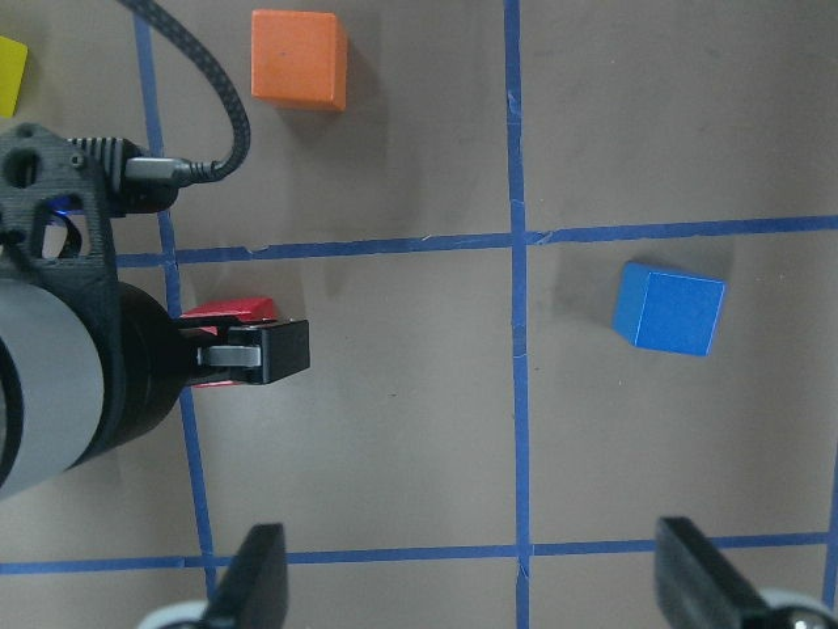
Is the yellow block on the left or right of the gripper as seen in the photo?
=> Left
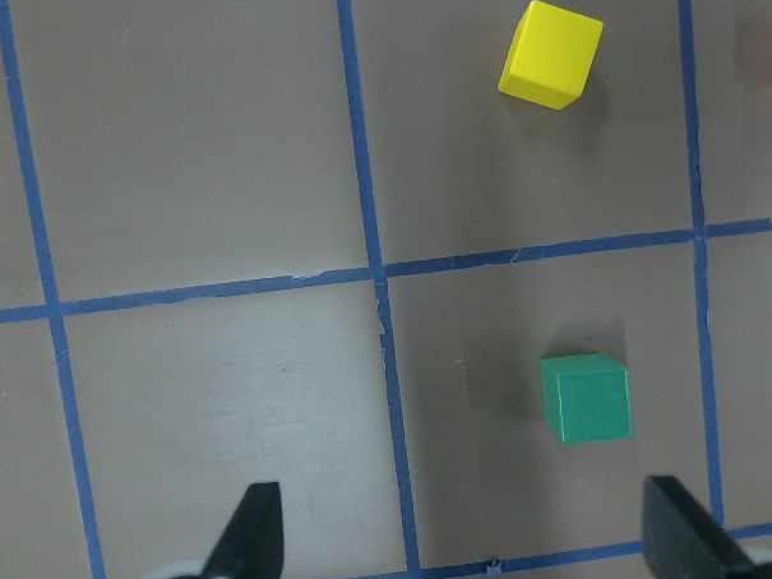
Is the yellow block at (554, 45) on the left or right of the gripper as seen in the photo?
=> Right
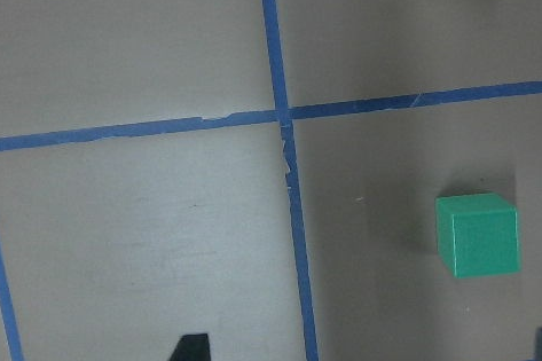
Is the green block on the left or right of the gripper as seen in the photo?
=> Right
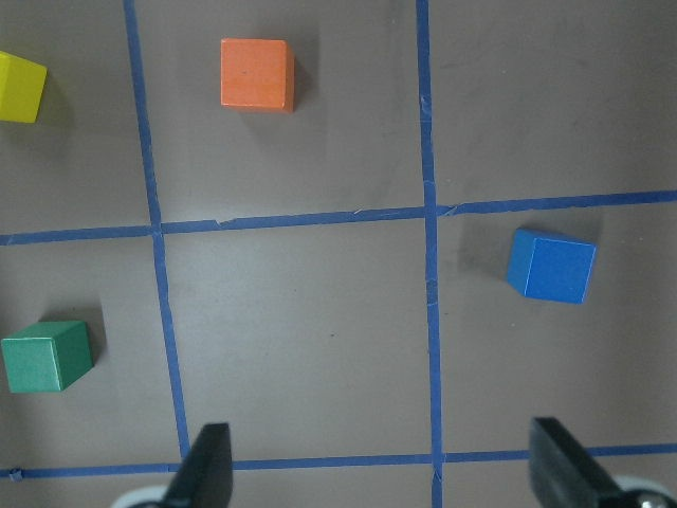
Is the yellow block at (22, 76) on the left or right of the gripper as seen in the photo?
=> Left
